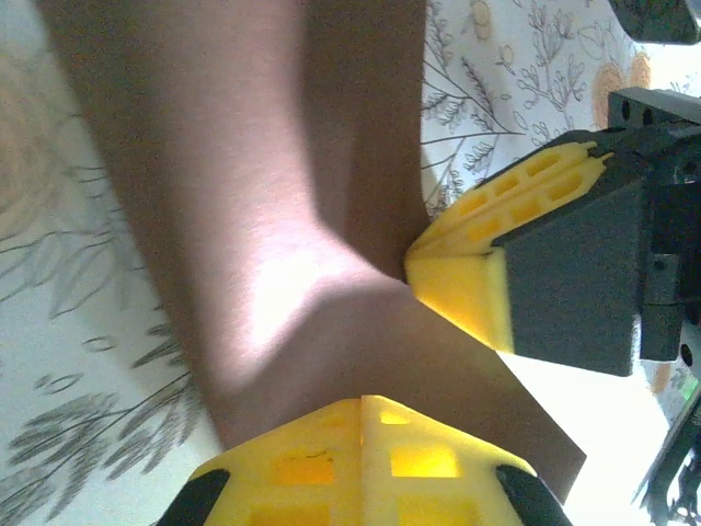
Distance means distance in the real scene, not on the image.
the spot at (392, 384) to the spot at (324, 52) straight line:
3.9in.
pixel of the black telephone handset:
Black telephone handset not visible.
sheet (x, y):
(275, 197)
